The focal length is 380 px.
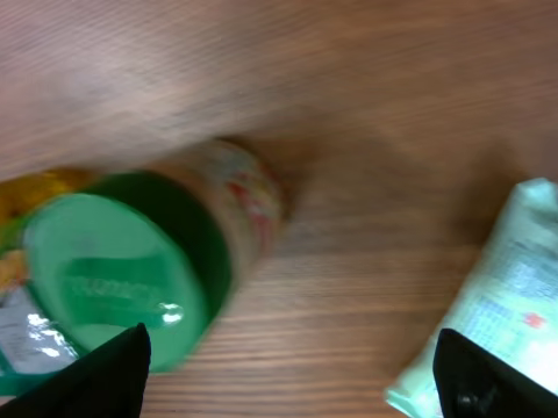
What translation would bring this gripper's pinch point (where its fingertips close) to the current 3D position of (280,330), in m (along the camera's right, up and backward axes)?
(-0.002, -0.033, -0.116)

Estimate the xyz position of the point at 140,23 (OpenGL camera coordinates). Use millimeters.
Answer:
(-63, 84, -172)

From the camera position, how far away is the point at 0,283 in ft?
0.60

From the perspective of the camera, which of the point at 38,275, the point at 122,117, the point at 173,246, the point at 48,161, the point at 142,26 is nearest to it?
the point at 173,246

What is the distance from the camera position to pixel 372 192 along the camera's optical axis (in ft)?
0.55

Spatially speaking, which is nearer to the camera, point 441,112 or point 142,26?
point 441,112

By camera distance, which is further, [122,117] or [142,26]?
[122,117]

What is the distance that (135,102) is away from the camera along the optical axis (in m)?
0.19

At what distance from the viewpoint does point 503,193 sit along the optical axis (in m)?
0.15

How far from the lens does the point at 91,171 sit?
0.21 metres

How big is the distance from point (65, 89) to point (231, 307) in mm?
145

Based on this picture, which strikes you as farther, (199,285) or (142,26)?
(142,26)

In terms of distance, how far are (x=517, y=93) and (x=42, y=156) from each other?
0.784 feet

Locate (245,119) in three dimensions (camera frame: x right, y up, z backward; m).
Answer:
(-0.015, 0.041, -0.172)

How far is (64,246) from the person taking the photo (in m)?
0.12

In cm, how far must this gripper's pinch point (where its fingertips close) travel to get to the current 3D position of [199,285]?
3.3

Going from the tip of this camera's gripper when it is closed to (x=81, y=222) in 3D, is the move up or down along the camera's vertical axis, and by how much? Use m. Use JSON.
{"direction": "up", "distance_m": 0.031}

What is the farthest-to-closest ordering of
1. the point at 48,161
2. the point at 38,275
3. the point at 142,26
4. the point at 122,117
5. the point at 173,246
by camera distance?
the point at 48,161, the point at 122,117, the point at 142,26, the point at 38,275, the point at 173,246

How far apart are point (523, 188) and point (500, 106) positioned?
0.107 ft

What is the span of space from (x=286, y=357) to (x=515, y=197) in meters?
0.15

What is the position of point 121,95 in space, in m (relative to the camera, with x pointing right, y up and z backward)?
(-0.078, 0.056, -0.188)

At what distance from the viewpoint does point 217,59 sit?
0.547 feet

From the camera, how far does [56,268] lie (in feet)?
0.41

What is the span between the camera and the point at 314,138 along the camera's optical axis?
16.6cm

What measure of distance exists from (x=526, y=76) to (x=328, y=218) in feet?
0.32

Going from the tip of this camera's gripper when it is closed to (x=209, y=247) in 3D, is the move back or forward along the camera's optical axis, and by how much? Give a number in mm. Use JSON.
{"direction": "forward", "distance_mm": 25}
